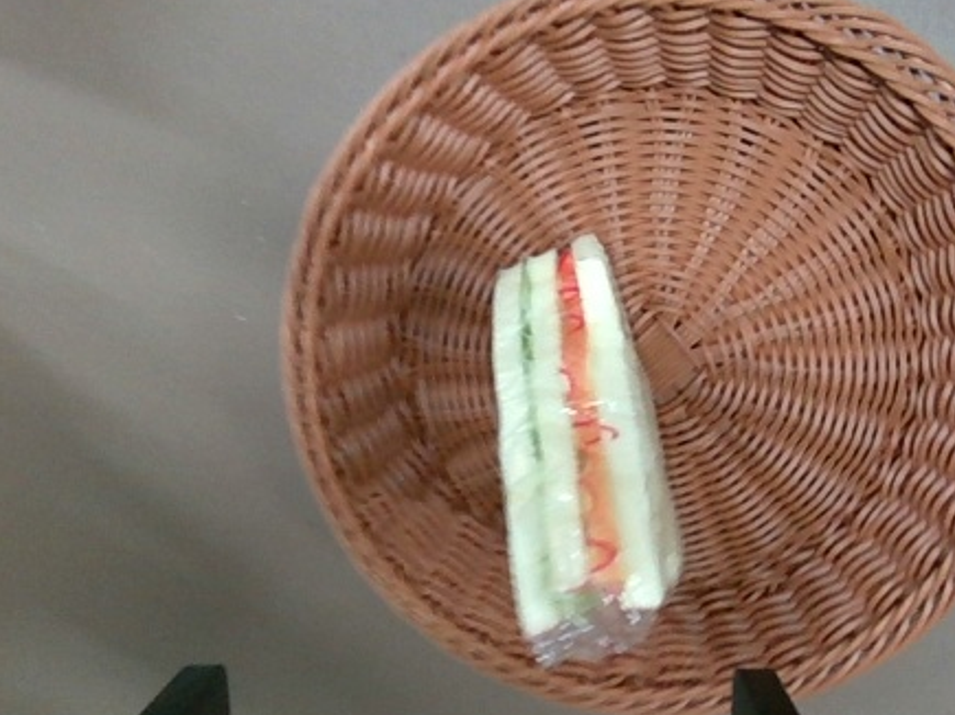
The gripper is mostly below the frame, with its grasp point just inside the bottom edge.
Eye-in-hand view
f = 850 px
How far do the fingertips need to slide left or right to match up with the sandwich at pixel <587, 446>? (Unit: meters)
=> 0.025 meters right
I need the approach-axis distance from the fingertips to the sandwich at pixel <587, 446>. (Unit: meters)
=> 0.132 meters
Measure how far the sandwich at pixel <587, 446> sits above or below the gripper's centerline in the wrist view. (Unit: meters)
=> 0.018 meters up
